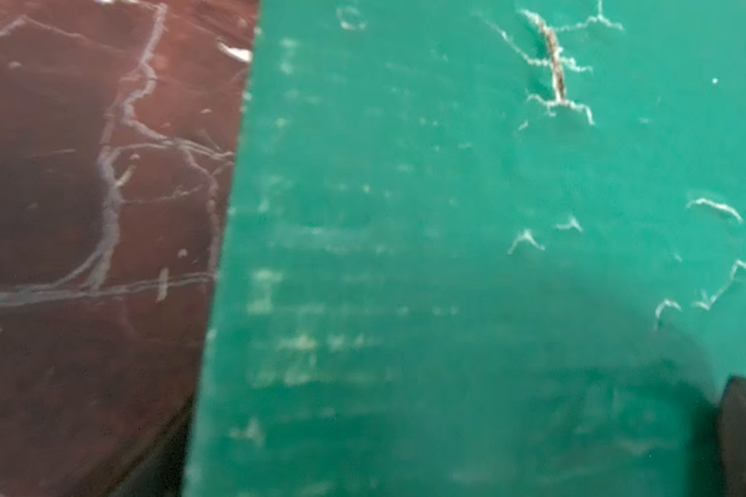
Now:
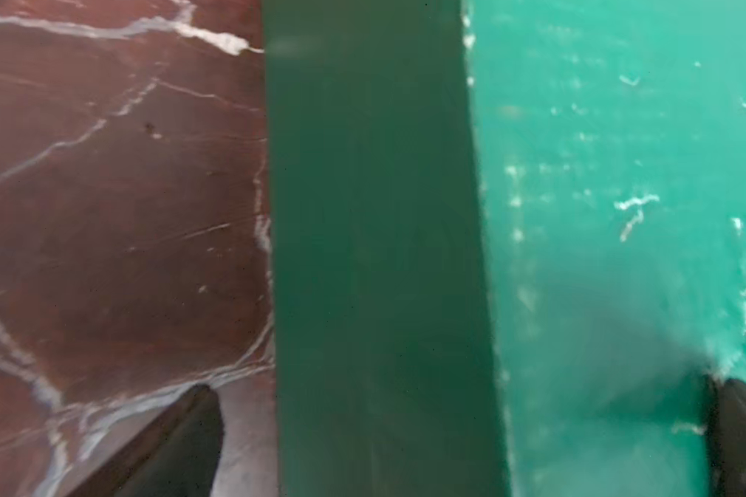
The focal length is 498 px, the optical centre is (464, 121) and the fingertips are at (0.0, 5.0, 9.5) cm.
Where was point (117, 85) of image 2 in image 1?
out of view
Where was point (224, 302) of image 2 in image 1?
[53, 223]
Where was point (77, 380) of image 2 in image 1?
out of view
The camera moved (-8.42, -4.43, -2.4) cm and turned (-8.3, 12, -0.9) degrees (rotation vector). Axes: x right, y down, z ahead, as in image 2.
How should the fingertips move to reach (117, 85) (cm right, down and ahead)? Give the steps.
Same point in image 1: out of view, so can't triangulate
Estimated depth ≈ 14.3 cm
Right of the camera = (x - centre x) × depth / focal length = (117 - 464) × 14.3 / 498 = -10.0 cm
Down from the camera = (y - centre y) × depth / focal length = (85 - 121) × 14.3 / 498 = -1.0 cm
From the fingertips = (right, down, depth) - fingertips = (-10.0, -1.0, 14.3) - (0.0, 5.0, 9.5) = (-10.0, -6.0, 4.8) cm
Between the fingers? no
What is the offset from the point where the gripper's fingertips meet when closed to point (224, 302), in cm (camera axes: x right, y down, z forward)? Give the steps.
Same point in image 1: (53, 223)
Lens distortion: small
With the camera's turn undone = (53, 223) rotated by (8.3, -12, 0.9) degrees = (-152, 156)
Parallax in x = -152 - 224 = -376 px
Pixels from centre = -152 - 464 = -616 px
Depth = (focal length × move right - pixels from centre × move ahead) / parallax = (498 × (-8.42) - (-616) × (-2.4)) / (-376) = (-4193.16 - 1478.4) / (-376) = -5671.56 / (-376) = 15.1 cm
Right of the camera ≈ -7.3 cm
Down from the camera ≈ 5.1 cm
From the fingertips = (right, down, depth) - fingertips = (-7.3, 5.1, 15.1) - (0.0, 5.0, 9.5) = (-7.3, 0.1, 5.6) cm
Between the fingers? no
